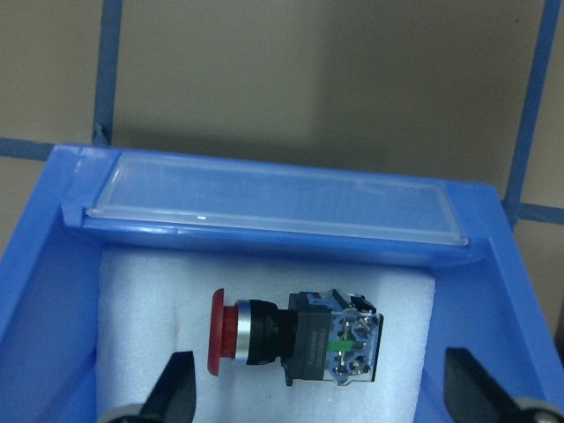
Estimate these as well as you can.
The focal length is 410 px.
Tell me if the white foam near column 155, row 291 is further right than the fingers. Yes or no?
no
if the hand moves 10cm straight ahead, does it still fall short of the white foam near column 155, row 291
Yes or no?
no
